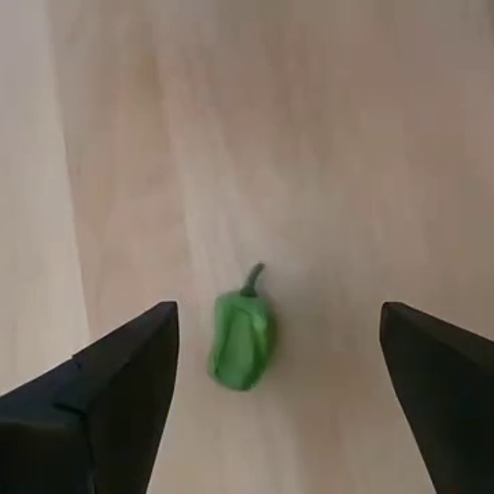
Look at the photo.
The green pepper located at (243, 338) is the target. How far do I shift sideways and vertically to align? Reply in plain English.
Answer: Move 10 millimeters left and 27 millimeters down to align with the green pepper located at (243, 338).
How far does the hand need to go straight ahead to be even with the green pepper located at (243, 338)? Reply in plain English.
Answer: 40 millimeters along the approach axis.
